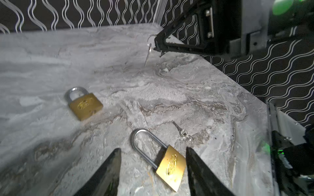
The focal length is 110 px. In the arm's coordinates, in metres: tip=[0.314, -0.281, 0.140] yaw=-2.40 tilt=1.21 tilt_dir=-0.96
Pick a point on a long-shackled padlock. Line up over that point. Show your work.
Long-shackled padlock: pixel (170, 167)
Going straight down, the gripper lands at: (127, 175)
Error right in the image ≈ 0.073 m
Error up in the image ≈ 0.012 m
Image right, in the arm's axes = (cos(yaw), sin(yaw)) = (cos(-2.40), sin(-2.40)) = (-0.737, -0.675)
Image up, in the arm's axes = (-sin(yaw), cos(yaw)) = (0.675, -0.737)
Move = error right × image right + error up × image up = 0.073 × (-0.737, -0.675) + 0.012 × (0.675, -0.737) = (-0.046, -0.058) m
Goal = tip + move = (0.314, -0.281) + (-0.046, -0.058) = (0.268, -0.339) m
Distance to move = √((-0.046)² + (-0.058)²) = 0.074 m
Lined up to begin with (within 0.02 m)? 0.074 ≥ 0.02, so no
